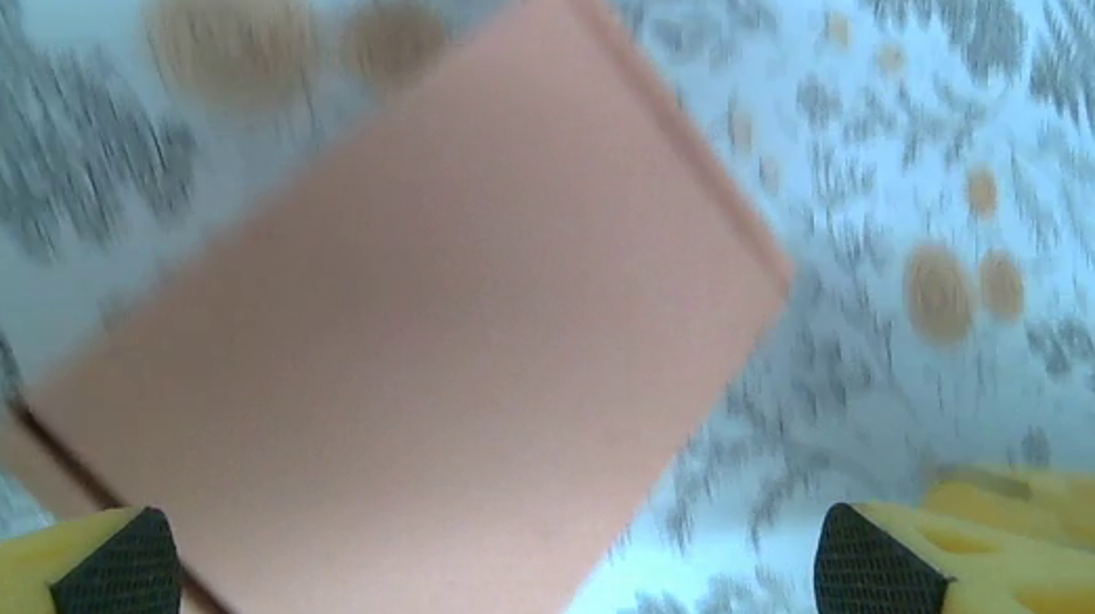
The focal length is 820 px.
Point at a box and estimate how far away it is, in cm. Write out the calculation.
Pixel: (412, 392)
Endpoints: (275, 199), (584, 577)
Apparent size = sqrt((584 - 275)**2 + (577 - 199)**2) = 488 px
Physical size ~ 9.9 cm
Depth = focal length * physical size / apparent size = 820 * 9.9 / 488 = 16.6 cm
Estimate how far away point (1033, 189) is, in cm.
34.2
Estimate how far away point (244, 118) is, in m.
0.194
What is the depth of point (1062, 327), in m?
0.335
